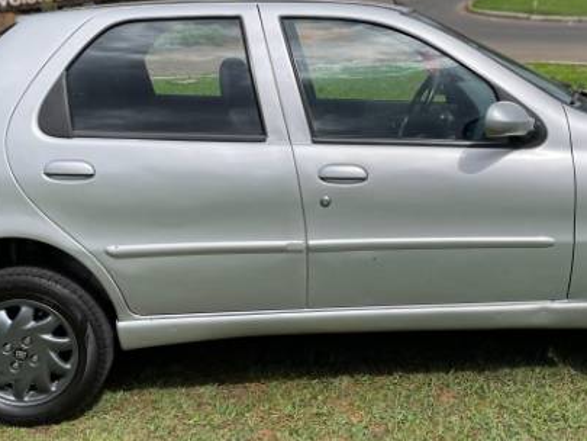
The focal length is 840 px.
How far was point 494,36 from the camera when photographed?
18.7m

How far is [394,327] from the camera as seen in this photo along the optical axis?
3.47 m

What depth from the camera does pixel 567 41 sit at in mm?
16742

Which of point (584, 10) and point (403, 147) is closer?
point (403, 147)

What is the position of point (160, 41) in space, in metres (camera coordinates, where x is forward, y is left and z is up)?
(3.52, 0.55, 0.75)

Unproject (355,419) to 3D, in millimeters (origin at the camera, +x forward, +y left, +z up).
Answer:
(3429, -255, -803)

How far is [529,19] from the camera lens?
71.5ft

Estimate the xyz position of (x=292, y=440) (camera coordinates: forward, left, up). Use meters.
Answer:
(3.33, 0.00, -0.85)

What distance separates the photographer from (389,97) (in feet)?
11.6

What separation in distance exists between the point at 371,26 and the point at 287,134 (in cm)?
60

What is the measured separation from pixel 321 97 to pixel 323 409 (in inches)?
50.6

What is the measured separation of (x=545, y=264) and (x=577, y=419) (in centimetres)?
62

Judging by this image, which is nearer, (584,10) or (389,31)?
(389,31)

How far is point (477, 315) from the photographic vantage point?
135 inches

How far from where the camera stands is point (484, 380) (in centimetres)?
364

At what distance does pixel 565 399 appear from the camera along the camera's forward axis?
343 cm

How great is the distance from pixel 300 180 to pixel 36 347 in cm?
125

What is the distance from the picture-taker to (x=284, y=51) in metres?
3.40

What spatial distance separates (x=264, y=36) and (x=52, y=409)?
5.67ft

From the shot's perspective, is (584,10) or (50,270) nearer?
(50,270)

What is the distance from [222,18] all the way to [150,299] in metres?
1.19
